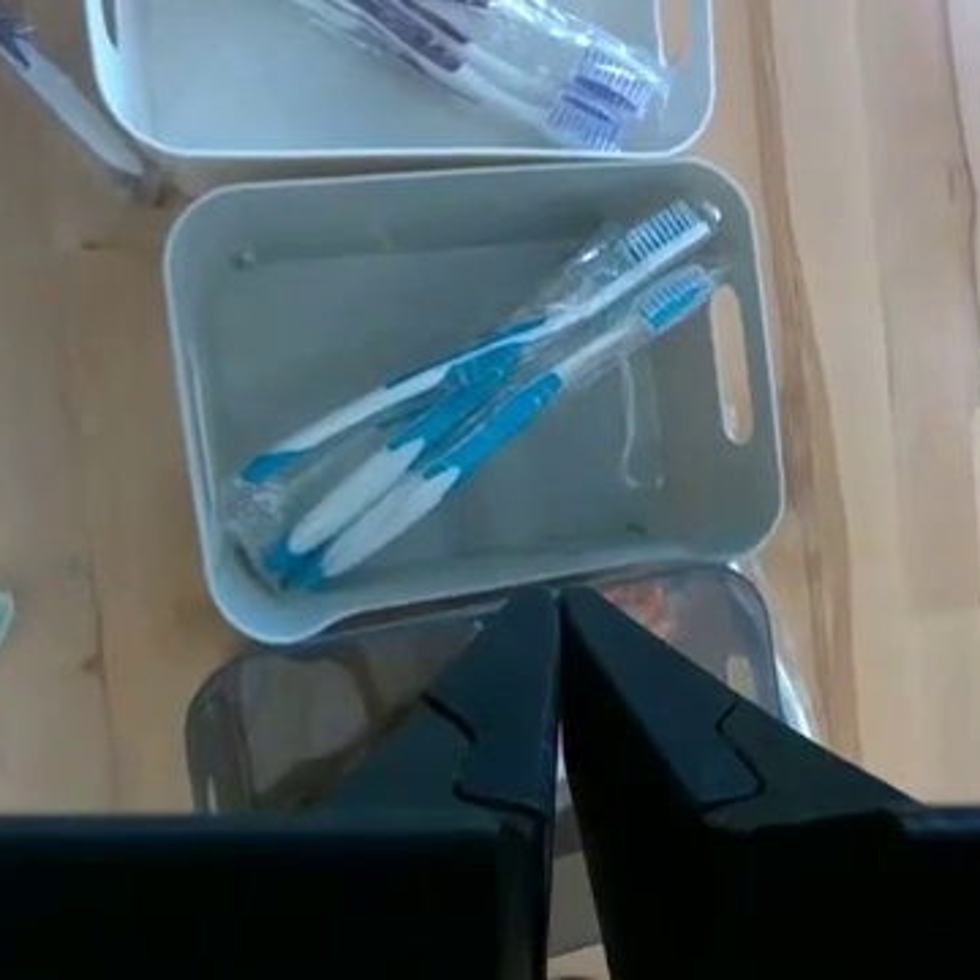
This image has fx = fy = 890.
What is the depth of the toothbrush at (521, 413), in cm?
31.3
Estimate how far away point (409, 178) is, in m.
0.277
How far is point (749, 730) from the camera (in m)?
0.071
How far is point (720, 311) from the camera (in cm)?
33.0
